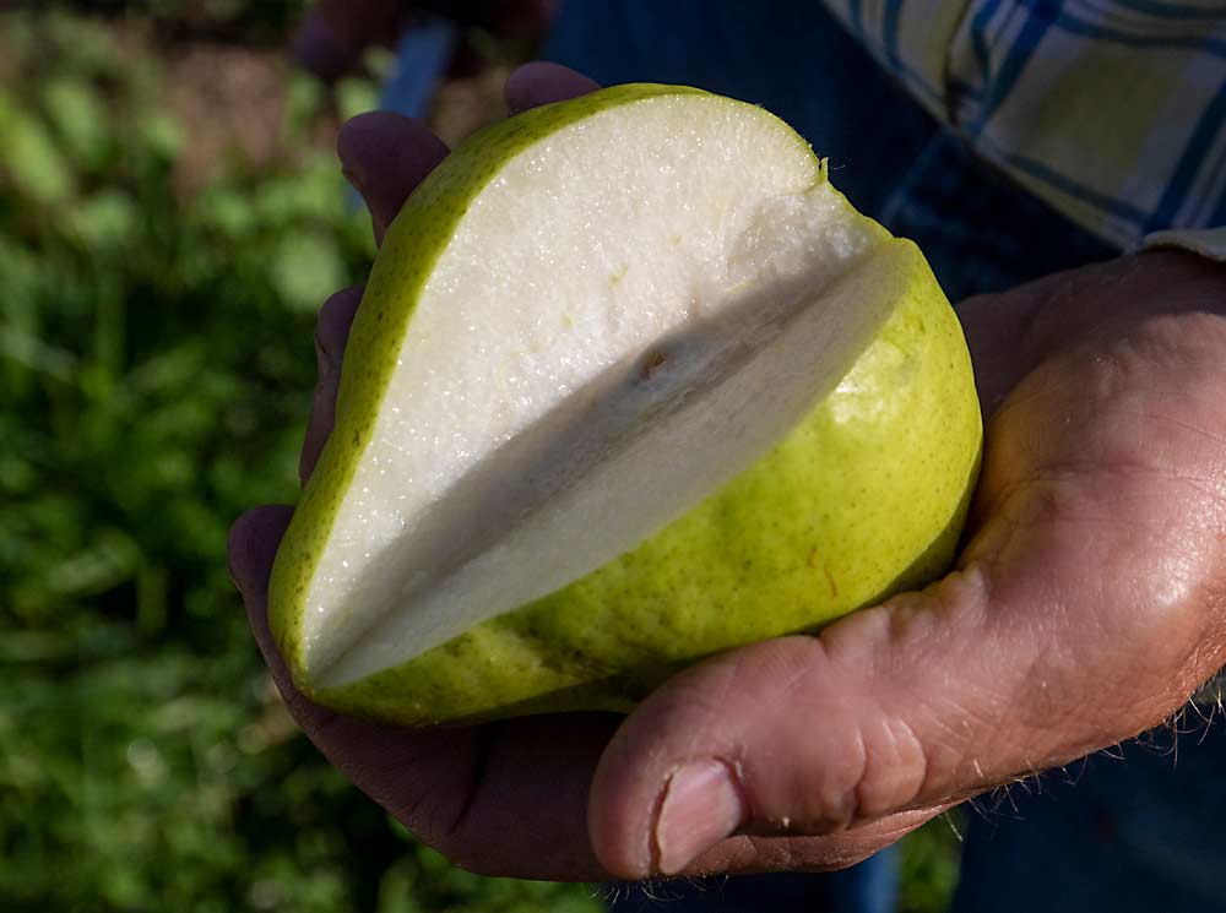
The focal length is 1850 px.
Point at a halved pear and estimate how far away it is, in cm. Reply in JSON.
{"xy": [618, 418], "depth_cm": 22.8}
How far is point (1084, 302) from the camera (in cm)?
24.7
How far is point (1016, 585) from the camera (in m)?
0.202
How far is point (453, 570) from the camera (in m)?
0.217
